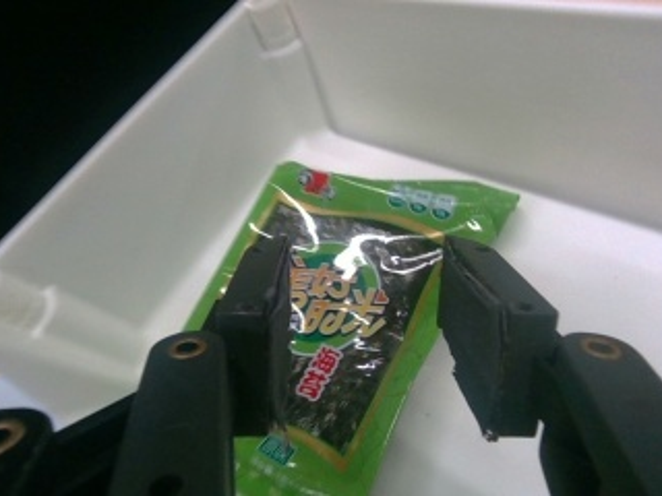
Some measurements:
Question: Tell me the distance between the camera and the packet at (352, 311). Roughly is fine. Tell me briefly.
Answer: It's 17 cm away.

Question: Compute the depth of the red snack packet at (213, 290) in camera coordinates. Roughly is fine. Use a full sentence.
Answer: The camera can't see the red snack packet from here.

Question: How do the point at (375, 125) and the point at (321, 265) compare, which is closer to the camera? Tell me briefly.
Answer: The closer one is the point at (321, 265).

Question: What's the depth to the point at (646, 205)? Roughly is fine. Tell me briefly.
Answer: Somewhere near 17 cm.

